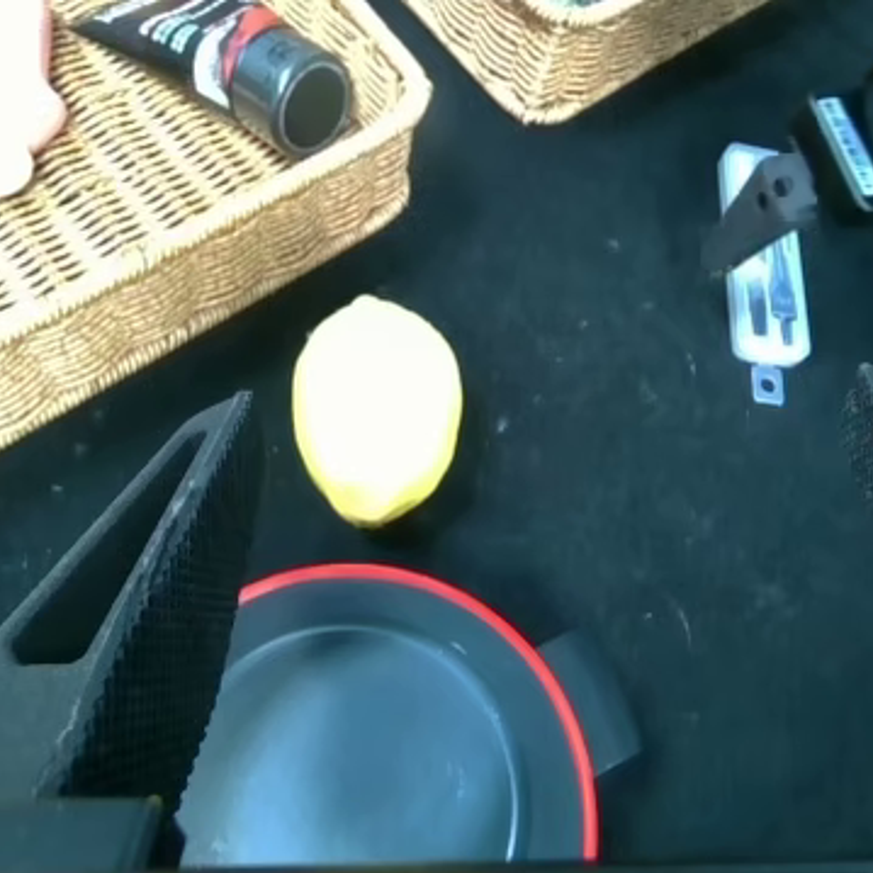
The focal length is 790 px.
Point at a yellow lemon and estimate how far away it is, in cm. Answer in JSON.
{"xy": [378, 409], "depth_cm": 28.1}
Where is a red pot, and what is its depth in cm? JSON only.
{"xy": [370, 730], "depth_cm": 28.7}
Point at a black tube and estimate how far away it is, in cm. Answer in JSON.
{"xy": [224, 54], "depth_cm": 33.1}
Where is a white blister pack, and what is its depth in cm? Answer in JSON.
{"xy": [767, 305], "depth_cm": 39.1}
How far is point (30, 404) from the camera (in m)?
0.289
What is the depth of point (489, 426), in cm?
34.3
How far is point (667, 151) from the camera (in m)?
0.423
